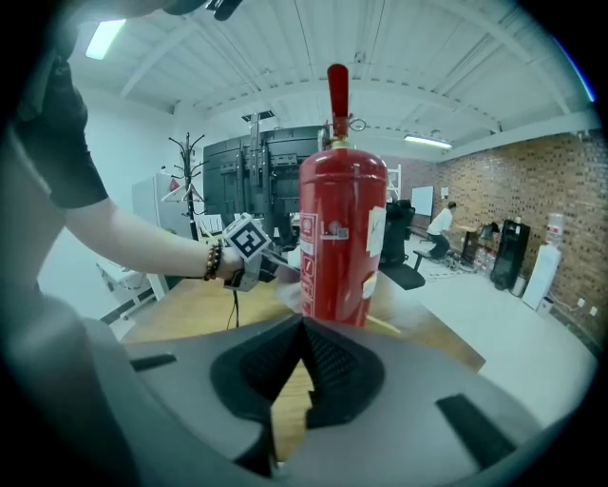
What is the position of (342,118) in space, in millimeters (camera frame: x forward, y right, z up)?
(152, 53, 163)

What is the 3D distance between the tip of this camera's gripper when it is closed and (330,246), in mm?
85

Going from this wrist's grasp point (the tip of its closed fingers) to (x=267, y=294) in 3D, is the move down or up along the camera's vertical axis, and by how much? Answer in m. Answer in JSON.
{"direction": "down", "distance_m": 0.147}

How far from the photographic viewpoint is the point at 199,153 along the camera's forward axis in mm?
1927

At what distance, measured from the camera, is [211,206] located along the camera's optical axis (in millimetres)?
1206

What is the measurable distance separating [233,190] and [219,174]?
21.7 centimetres

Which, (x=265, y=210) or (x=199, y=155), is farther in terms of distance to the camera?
(x=199, y=155)

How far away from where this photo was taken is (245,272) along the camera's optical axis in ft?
0.883

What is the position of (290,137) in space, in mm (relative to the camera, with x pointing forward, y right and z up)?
(966, -96, 808)

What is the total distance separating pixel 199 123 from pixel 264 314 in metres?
3.179

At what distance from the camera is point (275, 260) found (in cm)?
29.7

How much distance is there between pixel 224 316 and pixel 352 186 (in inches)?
19.40

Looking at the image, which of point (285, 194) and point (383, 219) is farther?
point (285, 194)

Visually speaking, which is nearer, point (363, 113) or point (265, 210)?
point (265, 210)

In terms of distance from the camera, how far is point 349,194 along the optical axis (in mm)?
146

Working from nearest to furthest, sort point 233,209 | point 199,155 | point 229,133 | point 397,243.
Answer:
point 233,209 < point 397,243 < point 199,155 < point 229,133

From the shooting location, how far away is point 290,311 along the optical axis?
429 millimetres

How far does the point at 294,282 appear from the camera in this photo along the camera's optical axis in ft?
1.075

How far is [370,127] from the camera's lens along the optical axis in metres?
2.713

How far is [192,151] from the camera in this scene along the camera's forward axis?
177.3 centimetres

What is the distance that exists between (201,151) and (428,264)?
15.116 ft

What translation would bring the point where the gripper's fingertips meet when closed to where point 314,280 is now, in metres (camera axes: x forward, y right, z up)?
(0.082, 0.024, 0.001)

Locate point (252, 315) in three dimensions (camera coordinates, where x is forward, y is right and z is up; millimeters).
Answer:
(407, -158, -232)

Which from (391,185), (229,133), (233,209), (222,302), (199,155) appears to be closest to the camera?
(222,302)

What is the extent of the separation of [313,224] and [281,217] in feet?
7.315

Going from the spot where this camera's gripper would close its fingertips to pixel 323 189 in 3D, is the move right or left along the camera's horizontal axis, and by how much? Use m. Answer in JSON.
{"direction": "right", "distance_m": 0.030}

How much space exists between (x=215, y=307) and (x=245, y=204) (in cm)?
82.6
